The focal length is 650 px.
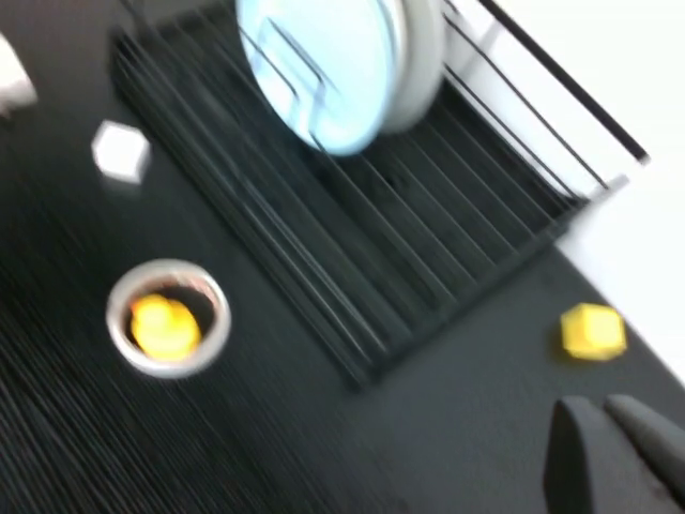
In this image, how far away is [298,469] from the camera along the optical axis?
52.6 cm

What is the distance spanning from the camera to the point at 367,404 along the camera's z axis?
565mm

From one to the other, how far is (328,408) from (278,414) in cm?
4.3

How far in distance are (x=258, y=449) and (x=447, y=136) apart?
0.383m

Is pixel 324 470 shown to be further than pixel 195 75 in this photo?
No

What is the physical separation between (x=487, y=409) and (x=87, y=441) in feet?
1.113

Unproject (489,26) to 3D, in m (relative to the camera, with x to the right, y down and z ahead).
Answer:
(0.149, -0.246, 0.656)

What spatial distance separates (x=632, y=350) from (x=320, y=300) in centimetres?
32.7

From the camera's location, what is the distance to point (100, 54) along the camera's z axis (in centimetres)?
65.5

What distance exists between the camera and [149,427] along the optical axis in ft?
1.681

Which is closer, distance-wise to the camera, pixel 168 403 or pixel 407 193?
pixel 168 403

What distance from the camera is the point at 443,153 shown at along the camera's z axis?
0.689m

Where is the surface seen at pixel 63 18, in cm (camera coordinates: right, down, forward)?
(-28.0, -25.6, 66.3)

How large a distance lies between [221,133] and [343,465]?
330 mm

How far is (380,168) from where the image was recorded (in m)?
0.660

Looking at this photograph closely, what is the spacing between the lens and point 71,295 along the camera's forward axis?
0.543m

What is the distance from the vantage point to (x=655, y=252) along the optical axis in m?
0.642

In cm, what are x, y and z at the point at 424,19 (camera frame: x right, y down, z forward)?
(6.8, -20.4, 53.0)

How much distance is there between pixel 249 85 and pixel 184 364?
11.79 inches

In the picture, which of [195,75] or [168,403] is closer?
[168,403]

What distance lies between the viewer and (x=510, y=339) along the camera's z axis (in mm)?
629
